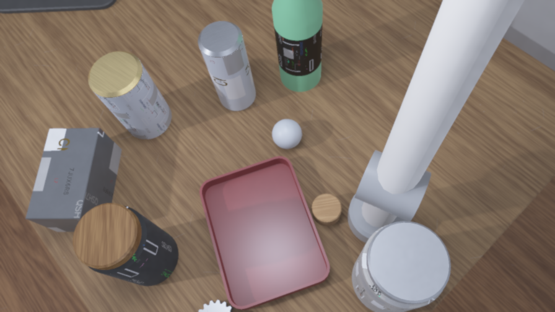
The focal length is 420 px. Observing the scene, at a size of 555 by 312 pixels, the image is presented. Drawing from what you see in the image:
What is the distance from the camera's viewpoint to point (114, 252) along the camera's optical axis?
396mm

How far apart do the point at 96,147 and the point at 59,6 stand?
0.33m

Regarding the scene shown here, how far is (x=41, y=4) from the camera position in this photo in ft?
2.31

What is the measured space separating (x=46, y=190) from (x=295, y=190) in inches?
11.96

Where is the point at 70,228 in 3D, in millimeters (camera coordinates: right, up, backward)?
(-263, -93, -531)

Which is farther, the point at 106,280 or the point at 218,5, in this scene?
the point at 218,5

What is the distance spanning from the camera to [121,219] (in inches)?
16.07

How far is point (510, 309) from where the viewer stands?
48.91 inches

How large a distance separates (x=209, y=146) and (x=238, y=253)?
0.513 feet

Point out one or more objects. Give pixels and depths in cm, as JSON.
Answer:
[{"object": "cylinder", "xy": [326, 209], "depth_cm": 51.0}, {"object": "can", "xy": [130, 94], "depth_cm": 49.3}, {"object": "box", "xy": [73, 177], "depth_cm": 50.4}]

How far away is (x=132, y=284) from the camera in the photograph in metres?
0.52

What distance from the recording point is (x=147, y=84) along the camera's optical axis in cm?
51.4

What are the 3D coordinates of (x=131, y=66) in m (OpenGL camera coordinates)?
(-0.174, 0.106, -0.496)

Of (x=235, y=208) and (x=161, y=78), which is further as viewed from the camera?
(x=161, y=78)

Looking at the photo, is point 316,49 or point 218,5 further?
point 218,5

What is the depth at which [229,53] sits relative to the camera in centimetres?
48.2

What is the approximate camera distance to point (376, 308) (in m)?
0.44

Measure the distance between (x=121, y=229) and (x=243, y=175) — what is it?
19.1cm
